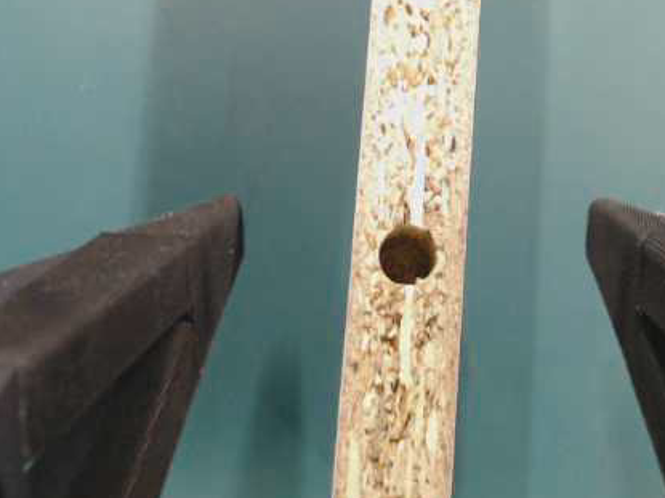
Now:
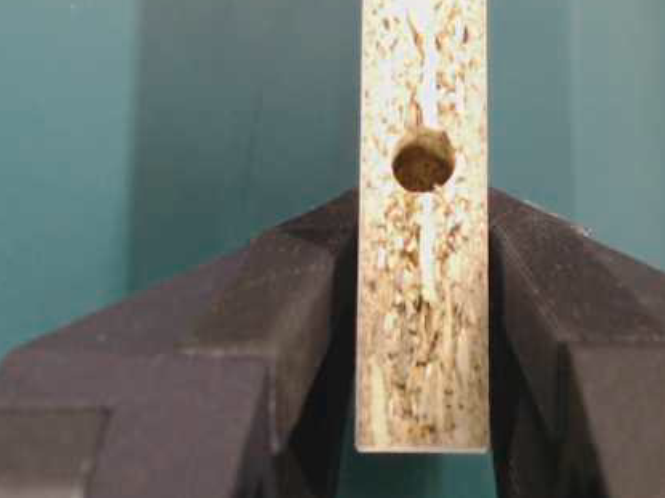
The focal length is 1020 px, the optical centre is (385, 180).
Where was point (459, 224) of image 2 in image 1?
[436, 316]
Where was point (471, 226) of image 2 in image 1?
[447, 318]
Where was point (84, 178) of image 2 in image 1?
[84, 231]
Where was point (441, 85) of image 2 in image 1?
[428, 188]
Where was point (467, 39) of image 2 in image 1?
[454, 148]
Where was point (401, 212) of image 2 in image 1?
[385, 301]
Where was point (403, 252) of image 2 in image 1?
[384, 337]
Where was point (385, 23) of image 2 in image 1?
[382, 128]
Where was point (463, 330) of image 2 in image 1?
[434, 412]
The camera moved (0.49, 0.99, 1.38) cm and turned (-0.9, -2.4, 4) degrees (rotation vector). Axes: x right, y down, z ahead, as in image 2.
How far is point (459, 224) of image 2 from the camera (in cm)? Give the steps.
Match in image 1: (436, 316)
Lens distortion: small
Corrected for the turn = (436, 316) rotated by (0.9, 2.4, -4) degrees = (488, 295)
Disparity in y = 295 - 224 = 71 px
Pixels from centre = 295 - 180 = 115 px
Depth = (focal length · move down - pixels from centre · move ahead) / disparity = (1020 · 0.99 - 115 · 1.38) / 71 = (1009.8 - 158.7) / 71 = 851.1 / 71 = 12.0 cm
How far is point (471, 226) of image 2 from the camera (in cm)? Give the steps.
Match in image 1: (447, 318)
Lens distortion: small
Corrected for the turn = (447, 318) rotated by (0.9, 2.4, -4) degrees = (499, 296)
Disparity in y = 296 - 226 = 70 px
Pixels from centre = 296 - 180 = 116 px
Depth = (focal length · move down - pixels from centre · move ahead) / disparity = (1020 · 0.99 - 116 · 1.38) / 70 = (1009.8 - 160.08) / 70 = 849.72 / 70 = 12.1 cm
